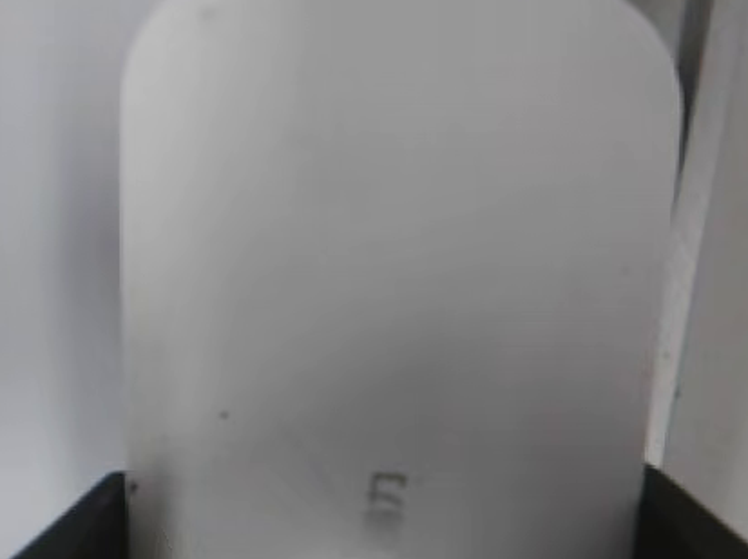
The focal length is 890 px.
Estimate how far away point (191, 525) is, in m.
0.102
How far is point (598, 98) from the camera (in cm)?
9.5
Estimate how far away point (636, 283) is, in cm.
9.8
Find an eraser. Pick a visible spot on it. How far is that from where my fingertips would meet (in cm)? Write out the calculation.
Where the fingertips would meet: pixel (375, 527), depth ≈ 12.1 cm
Eraser: pixel (392, 304), depth ≈ 9.7 cm
Ahead = object depth - fingertip depth = 9.7 - 12.1 = -2.4 cm
Right of the fingertips ≈ 0.2 cm
Down from the fingertips ≈ -2.9 cm
Straight-line distance = √(ahead² + right² + down²) = √((-2.4)² + 0.2² + (-2.9)²) = 3.8 cm
